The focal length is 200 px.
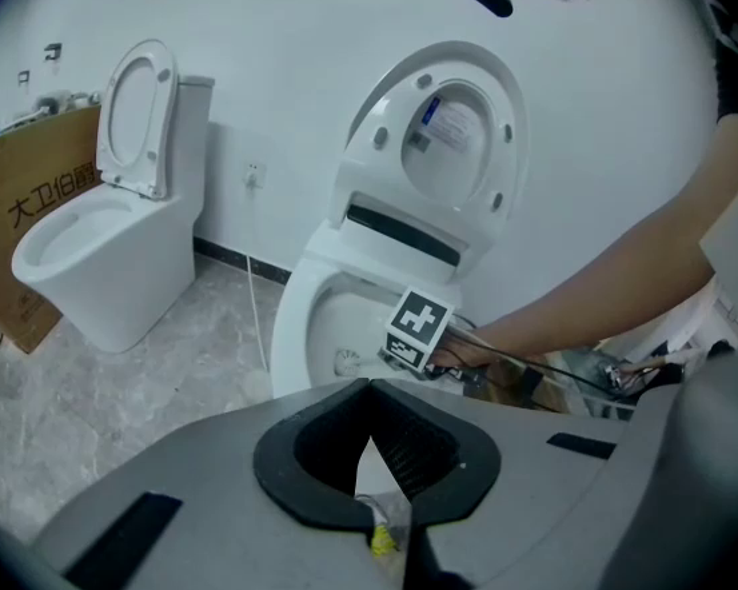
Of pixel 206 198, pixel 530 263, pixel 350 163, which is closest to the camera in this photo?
pixel 350 163

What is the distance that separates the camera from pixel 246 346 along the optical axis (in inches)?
24.41

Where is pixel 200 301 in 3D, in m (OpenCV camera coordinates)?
(-0.642, 0.033, 0.638)

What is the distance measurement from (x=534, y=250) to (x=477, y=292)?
306 mm

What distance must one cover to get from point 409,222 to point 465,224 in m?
0.13

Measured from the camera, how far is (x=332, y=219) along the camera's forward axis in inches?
16.74

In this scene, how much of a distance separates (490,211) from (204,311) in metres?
0.95

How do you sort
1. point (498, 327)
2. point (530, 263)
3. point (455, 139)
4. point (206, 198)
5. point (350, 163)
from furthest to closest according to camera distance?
point (530, 263)
point (206, 198)
point (455, 139)
point (350, 163)
point (498, 327)

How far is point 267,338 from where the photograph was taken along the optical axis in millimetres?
675

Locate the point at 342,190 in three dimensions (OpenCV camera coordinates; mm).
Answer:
(-56, -219, 387)

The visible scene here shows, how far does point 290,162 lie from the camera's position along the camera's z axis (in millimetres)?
526

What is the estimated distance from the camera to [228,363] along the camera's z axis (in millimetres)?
555

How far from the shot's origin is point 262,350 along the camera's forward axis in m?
0.64

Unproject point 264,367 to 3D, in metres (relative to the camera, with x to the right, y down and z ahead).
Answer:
(-0.338, 0.243, 0.602)

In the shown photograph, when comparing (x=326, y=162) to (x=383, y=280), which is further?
(x=326, y=162)

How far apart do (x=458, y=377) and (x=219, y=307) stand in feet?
2.62

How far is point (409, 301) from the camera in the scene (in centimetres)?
25.0

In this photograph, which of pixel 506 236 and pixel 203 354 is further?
pixel 506 236

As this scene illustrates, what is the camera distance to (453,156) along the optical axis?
41.4 cm

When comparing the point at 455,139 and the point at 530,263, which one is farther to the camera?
the point at 530,263

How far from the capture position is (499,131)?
0.34 m

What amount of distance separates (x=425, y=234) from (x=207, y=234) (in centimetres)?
87.1

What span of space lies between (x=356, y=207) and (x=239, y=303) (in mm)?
607
